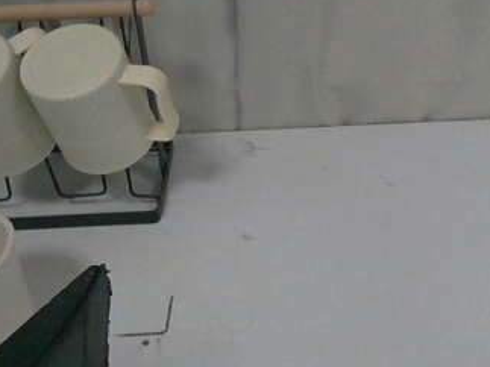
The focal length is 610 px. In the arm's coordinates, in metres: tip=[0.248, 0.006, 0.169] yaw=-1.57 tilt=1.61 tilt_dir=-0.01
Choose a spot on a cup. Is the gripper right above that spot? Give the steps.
Cup: pixel (88, 91)
Going straight down, the gripper lands: below the picture
Error right in the picture ≈ -0.145 m
Error up in the picture ≈ 0.306 m
Picture right, in the arm's axes = (cos(yaw), sin(yaw)) = (cos(-1.57), sin(-1.57)) = (0.001, -1.000)
Picture up, in the arm's axes = (-sin(yaw), cos(yaw)) = (1.000, 0.001)
Move = error right * picture right + error up * picture up = -0.145 * (0.001, -1.000) + 0.306 * (1.000, 0.001) = (0.306, 0.145) m
Target = tip + move = (0.248, 0.006) + (0.306, 0.145) = (0.554, 0.151) m
Distance to move = sqrt(0.306^2 + 0.145^2) = 0.339 m
Lined up (within 0.02 m)? 0.339 >= 0.02, so no
